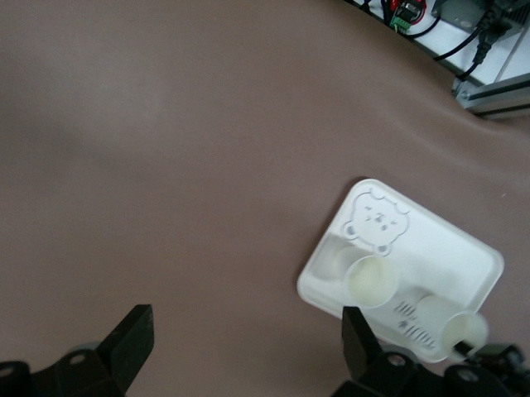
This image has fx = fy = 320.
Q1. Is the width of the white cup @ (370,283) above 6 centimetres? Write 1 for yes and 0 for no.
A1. 1

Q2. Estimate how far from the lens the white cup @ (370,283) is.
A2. 48.3 centimetres

